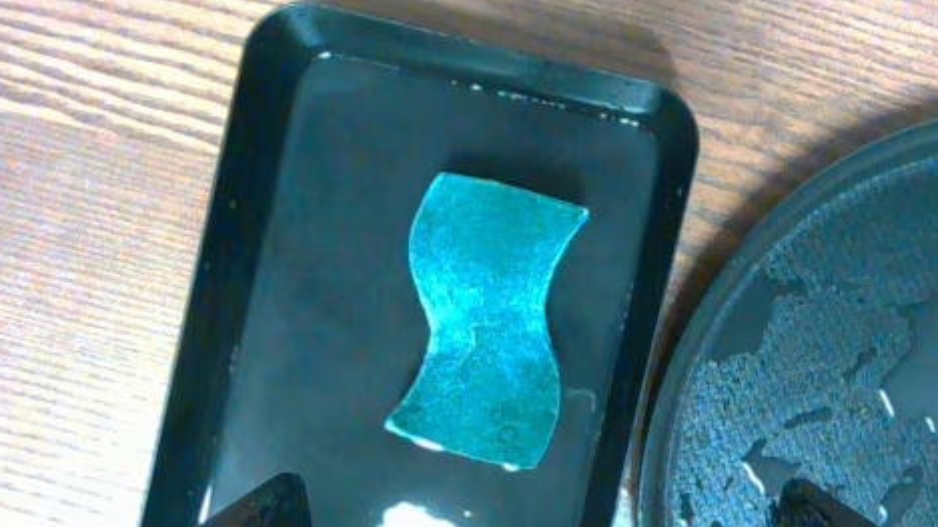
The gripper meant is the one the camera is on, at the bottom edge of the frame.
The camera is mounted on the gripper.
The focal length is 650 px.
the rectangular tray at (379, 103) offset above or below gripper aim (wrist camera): up by 1.4 centimeters
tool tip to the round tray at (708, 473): 23.2 centimeters
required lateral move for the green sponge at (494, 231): left
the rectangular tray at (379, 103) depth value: 30.0 centimeters
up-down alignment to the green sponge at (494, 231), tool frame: down by 2.9 centimeters
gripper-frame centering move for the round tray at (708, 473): right by 7.9 centimeters and down by 14.4 centimeters
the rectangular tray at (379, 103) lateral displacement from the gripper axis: left by 7.4 centimeters
